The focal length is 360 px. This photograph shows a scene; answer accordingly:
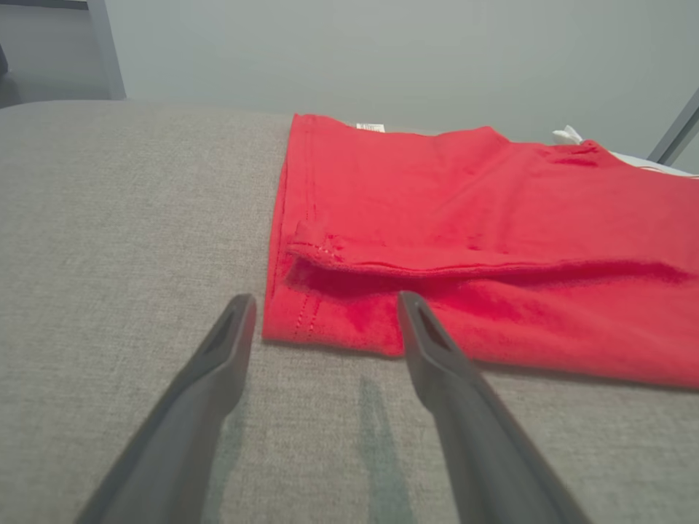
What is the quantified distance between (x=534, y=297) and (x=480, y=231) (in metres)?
0.059

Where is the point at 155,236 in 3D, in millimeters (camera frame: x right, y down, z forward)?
(-97, -12, 172)

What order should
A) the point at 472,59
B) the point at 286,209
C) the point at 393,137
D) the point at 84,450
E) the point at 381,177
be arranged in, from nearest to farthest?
the point at 84,450
the point at 286,209
the point at 381,177
the point at 393,137
the point at 472,59

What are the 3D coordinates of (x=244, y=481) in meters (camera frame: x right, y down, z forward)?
(-0.032, 0.066, 0.107)

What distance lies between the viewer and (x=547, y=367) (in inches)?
5.76

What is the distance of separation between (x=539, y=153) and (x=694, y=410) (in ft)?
0.721

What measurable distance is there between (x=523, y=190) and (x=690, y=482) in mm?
174

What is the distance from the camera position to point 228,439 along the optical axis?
4.48 inches

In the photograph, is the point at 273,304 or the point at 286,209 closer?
the point at 273,304

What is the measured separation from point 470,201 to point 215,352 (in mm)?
186

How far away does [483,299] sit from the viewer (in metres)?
0.148

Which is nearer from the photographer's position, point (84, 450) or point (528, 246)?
point (84, 450)

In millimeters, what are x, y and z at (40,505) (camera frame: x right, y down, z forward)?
(-88, 70, 94)

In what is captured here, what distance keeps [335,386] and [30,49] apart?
7.113 feet

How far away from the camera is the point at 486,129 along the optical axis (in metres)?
0.303

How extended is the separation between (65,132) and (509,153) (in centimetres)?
34.3

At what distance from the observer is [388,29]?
497mm

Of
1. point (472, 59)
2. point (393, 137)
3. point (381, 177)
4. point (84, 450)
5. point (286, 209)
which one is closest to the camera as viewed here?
point (84, 450)

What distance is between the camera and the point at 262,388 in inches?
4.97

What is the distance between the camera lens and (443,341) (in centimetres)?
8.6

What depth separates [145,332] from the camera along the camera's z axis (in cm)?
13.5

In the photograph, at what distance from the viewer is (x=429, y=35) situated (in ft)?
1.657

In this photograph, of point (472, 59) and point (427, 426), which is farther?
point (472, 59)
